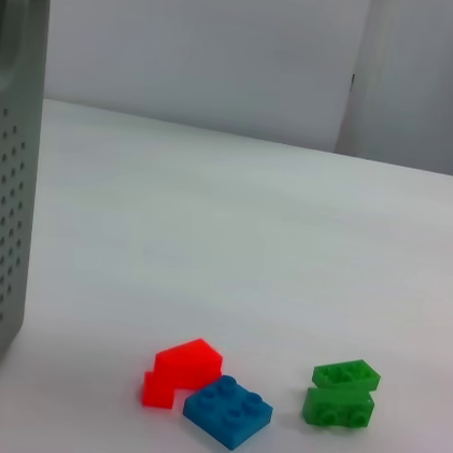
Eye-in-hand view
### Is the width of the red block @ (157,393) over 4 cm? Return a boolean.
false

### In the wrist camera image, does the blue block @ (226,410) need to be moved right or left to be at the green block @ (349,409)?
right

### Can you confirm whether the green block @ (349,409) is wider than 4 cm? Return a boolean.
false

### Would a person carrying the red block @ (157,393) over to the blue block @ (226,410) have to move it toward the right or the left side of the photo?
right

